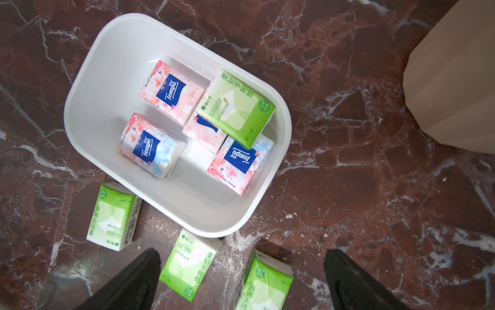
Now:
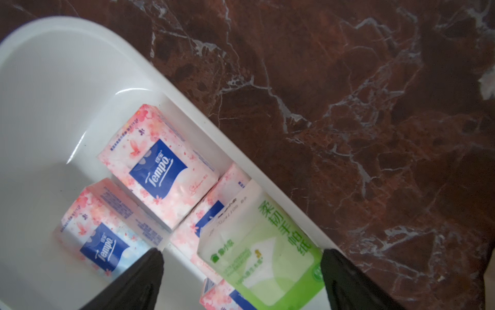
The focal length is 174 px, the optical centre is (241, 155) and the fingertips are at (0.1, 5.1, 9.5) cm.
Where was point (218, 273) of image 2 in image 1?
[206, 115]
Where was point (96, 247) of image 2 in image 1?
[141, 147]
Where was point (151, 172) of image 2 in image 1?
[167, 92]
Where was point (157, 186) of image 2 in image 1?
[172, 99]
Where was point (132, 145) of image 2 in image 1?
[156, 80]
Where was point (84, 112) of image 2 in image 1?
[128, 80]
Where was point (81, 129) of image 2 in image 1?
[126, 90]
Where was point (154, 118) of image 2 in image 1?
[165, 65]
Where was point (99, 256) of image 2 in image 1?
[144, 153]
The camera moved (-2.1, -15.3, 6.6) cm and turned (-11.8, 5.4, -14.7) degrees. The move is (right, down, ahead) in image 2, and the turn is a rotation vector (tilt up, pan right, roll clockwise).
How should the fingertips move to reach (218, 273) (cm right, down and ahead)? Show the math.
In image 1: (206, 115)
Lens distortion: small
Corrected for the turn = (206, 115) rotated by (11.8, -5.4, 14.7) degrees = (203, 63)
Disparity in y = 63 − 273 = -210 px
Pixels from centre = 63 − 155 = -92 px
Depth = (focal length × move down − pixels from centre × move ahead) ÷ disparity = (174 × (-15.3) − (-92) × 6.6) ÷ (-210) = (-2662.2 − (-607.2)) ÷ (-210) = -2055 ÷ (-210) = 9.8 cm
Right of the camera ≈ -1.3 cm
Down from the camera ≈ 6.1 cm
From the fingertips = (right, down, depth) − fingertips = (-1.3, 6.1, 9.8) − (0.1, 5.1, 9.5) = (-1.4, 1.0, 0.3) cm
If I closed now, would that point be between the fingertips? maybe
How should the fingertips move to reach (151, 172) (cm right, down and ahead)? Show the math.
In image 1: (167, 92)
Lens distortion: small
Corrected for the turn = (167, 92) rotated by (11.8, -5.4, 14.7) degrees = (163, 21)
Disparity in y = 21 − 172 = -151 px
Pixels from centre = 21 − 155 = -134 px
Depth = (focal length × move down − pixels from centre × move ahead) ÷ disparity = (174 × (-15.3) − (-134) × 6.6) ÷ (-151) = (-2662.2 − (-884.4)) ÷ (-151) = -1777.8 ÷ (-151) = 11.8 cm
Right of the camera = (x − centre x) × depth ÷ focal length = (151 − 241) × 11.8 ÷ 174 = -6.1 cm
Down from the camera = (y − centre y) × depth ÷ focal length = (172 − 155) × 11.8 ÷ 174 = 1.2 cm
From the fingertips = (right, down, depth) − fingertips = (-6.1, 1.2, 11.8) − (0.1, 5.1, 9.5) = (-6.2, -3.9, 2.3) cm
If I closed now, would that point be between the fingertips? no
